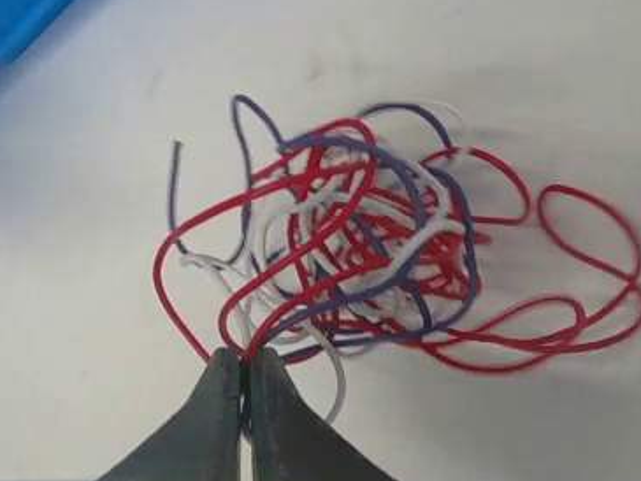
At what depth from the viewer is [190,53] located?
0.269 metres

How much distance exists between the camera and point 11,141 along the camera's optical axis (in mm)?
330

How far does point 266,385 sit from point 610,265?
0.348 ft

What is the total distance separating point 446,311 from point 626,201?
5.3 cm

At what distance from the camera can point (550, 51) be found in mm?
195

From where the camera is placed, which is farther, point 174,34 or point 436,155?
point 174,34

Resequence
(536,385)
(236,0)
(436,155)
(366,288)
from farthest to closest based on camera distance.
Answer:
(236,0) > (436,155) > (536,385) > (366,288)

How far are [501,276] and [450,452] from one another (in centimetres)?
5.2

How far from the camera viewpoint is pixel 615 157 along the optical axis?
183 mm

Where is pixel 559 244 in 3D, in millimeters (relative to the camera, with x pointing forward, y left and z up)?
(188, -63, -1)

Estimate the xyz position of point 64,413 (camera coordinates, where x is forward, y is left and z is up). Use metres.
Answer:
(0.288, 0.113, -0.076)

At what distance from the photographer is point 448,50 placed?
0.694 ft

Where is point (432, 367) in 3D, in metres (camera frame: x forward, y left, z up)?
(0.202, -0.032, -0.037)

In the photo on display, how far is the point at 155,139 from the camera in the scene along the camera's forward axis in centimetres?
27.5

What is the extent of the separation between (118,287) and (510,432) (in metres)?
0.165

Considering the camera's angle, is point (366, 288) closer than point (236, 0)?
Yes

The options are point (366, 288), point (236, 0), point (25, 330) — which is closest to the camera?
point (366, 288)

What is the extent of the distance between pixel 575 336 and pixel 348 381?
0.226ft

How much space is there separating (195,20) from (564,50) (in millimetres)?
142

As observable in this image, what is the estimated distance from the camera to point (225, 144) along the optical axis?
0.834 ft

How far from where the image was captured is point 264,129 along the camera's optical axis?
0.245 meters

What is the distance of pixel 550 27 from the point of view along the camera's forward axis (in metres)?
0.196

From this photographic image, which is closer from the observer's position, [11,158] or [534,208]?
[534,208]
